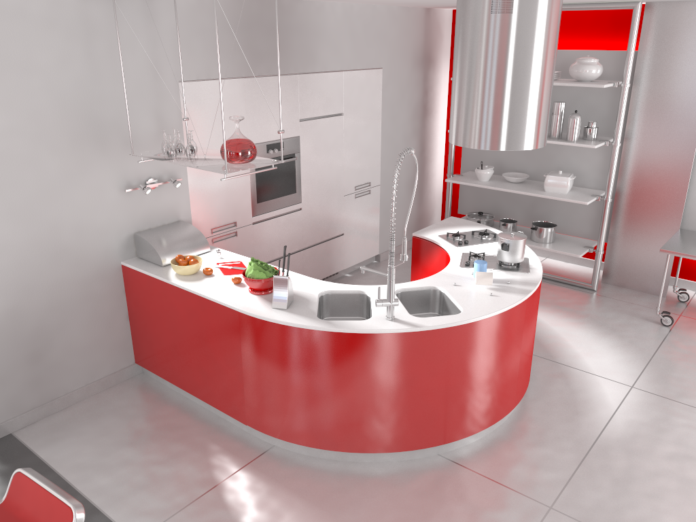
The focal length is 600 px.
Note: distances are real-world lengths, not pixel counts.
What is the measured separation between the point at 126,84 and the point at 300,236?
6.97ft

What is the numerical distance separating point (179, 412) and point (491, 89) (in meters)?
2.87

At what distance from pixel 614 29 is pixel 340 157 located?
2.86 meters

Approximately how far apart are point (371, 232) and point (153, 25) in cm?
314

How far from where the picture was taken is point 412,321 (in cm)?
327

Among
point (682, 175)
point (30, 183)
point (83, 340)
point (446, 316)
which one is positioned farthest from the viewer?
point (682, 175)

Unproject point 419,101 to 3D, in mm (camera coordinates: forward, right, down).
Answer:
(6554, 780, -1733)

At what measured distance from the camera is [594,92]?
5.69 meters

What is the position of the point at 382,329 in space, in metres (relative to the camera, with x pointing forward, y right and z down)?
(3.17, 0.18, 0.36)

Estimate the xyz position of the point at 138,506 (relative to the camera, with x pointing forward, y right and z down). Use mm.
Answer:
(3183, -1107, 1297)

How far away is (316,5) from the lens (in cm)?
503

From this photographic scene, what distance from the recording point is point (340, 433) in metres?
3.41

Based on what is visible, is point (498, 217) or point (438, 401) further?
point (498, 217)

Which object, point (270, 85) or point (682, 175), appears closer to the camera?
point (270, 85)

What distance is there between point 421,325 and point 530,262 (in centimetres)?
127

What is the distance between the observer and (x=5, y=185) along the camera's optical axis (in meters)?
3.44

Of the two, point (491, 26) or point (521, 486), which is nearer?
point (521, 486)

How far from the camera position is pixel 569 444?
3.67m

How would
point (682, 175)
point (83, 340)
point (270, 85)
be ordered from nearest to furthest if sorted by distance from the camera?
point (83, 340), point (270, 85), point (682, 175)

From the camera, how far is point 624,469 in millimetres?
3457

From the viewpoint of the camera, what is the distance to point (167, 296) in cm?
386

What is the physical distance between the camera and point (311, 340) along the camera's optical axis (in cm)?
324

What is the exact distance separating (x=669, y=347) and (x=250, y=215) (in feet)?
11.6
